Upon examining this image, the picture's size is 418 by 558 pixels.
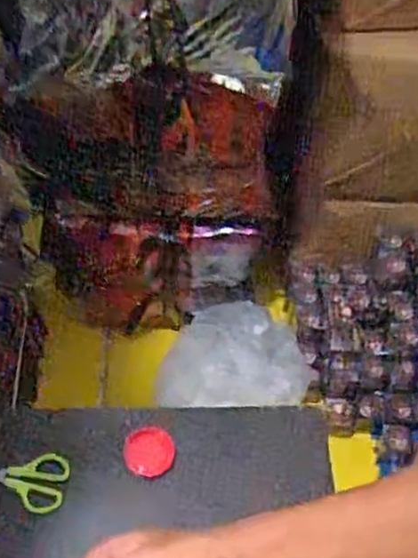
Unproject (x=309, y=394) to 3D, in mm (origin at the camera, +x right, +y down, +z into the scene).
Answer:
(214, 247, 1468)

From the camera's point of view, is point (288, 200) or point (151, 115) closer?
point (151, 115)

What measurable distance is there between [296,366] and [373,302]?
21.2cm

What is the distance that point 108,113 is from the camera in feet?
3.636

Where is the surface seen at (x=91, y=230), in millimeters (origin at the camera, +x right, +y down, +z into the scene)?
(-228, -93, 1340)

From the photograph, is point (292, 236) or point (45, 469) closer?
point (45, 469)

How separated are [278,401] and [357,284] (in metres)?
0.301

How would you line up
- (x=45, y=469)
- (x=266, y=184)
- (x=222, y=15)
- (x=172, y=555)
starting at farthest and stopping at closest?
(x=266, y=184) → (x=222, y=15) → (x=45, y=469) → (x=172, y=555)

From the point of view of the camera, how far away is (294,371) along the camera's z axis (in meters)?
1.447

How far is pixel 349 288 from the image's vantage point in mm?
1499

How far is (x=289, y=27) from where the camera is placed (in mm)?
976

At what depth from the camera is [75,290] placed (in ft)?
4.737

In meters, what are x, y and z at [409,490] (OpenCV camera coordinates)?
(0.125, 0.132, 0.424)

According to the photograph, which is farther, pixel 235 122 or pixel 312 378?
pixel 312 378

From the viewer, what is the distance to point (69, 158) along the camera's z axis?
121.0cm

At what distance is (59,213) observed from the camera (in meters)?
1.310

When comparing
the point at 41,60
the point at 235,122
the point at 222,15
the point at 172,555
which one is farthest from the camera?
the point at 235,122

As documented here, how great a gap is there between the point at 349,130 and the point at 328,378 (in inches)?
20.77

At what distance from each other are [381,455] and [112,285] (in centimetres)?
67.6

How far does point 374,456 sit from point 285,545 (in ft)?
3.606

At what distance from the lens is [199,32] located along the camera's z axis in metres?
0.930

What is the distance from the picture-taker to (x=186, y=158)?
3.966ft

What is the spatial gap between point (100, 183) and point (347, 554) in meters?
0.944
